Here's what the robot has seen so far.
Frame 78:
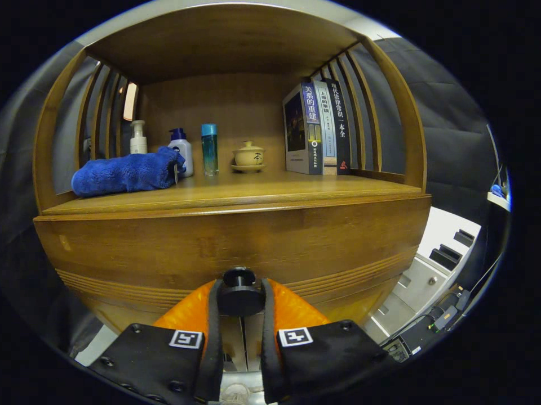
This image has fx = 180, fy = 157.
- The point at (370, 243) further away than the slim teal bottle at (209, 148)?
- no
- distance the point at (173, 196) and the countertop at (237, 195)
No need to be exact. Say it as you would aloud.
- six centimetres
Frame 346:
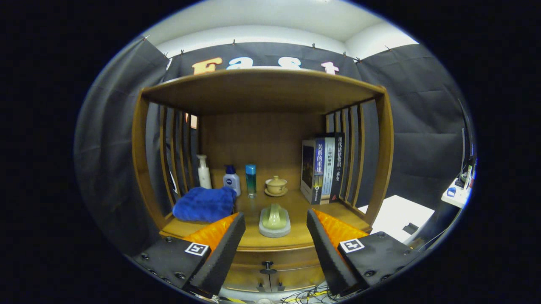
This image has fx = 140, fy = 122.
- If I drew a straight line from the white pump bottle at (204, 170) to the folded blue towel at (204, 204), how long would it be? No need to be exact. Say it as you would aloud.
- nineteen centimetres
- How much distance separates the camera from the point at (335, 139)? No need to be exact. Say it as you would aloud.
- forty centimetres
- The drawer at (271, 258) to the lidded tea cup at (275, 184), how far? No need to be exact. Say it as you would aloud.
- twenty-nine centimetres
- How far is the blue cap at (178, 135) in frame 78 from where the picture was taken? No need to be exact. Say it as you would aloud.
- thirty-seven centimetres
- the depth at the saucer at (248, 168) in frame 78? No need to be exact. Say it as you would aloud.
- forty-two centimetres
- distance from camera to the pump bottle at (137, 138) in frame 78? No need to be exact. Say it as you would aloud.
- thirty-three centimetres
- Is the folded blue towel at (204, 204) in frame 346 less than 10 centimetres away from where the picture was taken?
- no
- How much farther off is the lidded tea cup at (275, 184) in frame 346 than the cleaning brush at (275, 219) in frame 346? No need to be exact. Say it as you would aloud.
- twenty centimetres
